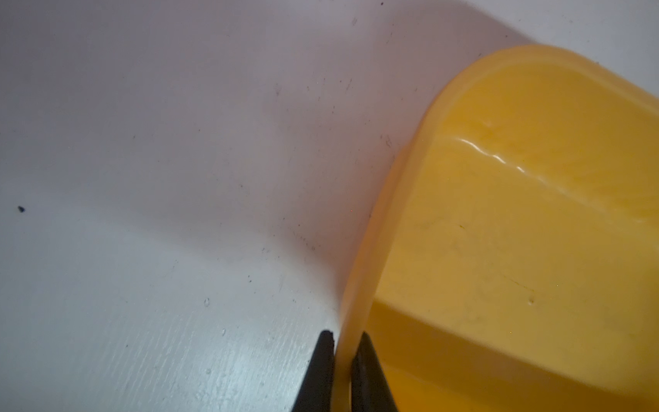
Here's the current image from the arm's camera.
How much distance separates the camera from the yellow-orange tray at <530, 221>? (in centimetres)
15.8
How far does the camera sit from the point at <327, 39>? (in centimetres)
14.5
Please give distance of the point at <341, 183> from the yellow-orange tray at <530, 221>. (in centimetres)
12.2
What's the distance to the point at <341, 183> from the camera position? (in centimetres)
14.6
is the camera less than 20 centimetres away from the point at <361, 157>
(yes/no)
Yes
I want to know how far the point at <221, 82> is from the camera. (in centimetres)
14.1
What's the camera depth reading for the point at <185, 183>? (in centimetres)
13.9
what depth is the point at <79, 104> at
(in centimetres)
13.5
